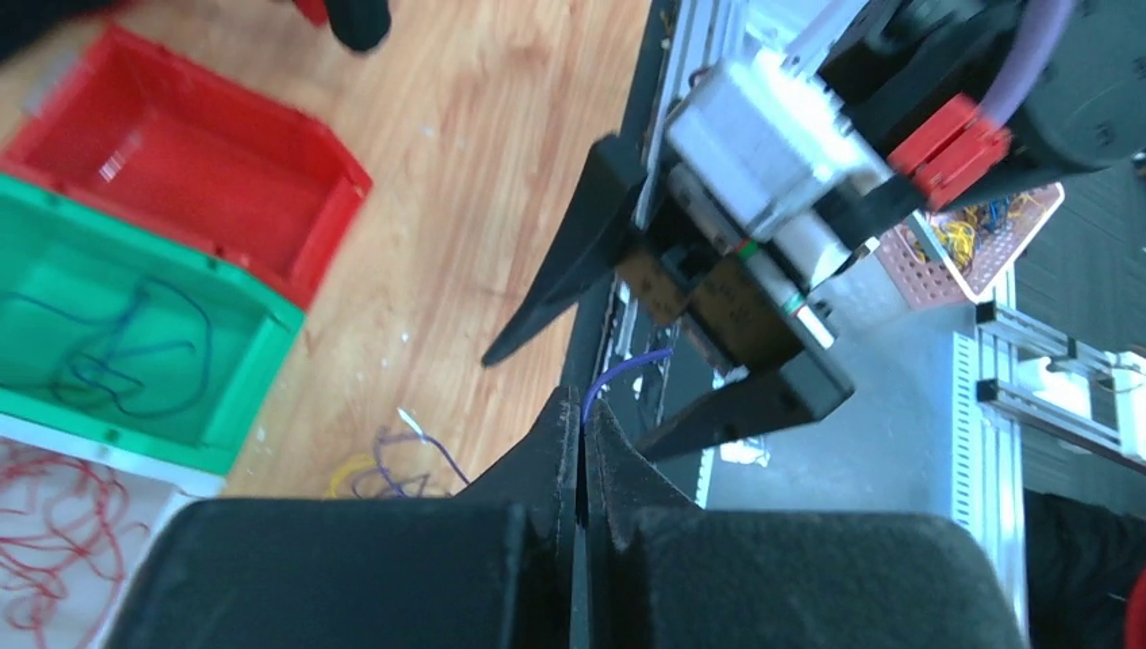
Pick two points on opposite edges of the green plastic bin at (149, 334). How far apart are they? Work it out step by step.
True size ≈ 12.2 cm
Edge pixels: (79, 436), (156, 237)
Size in the image = √((156 − 79)² + (436 − 237)²) = 213 px
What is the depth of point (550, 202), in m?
0.558
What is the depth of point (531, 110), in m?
0.574
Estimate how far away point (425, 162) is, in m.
0.517
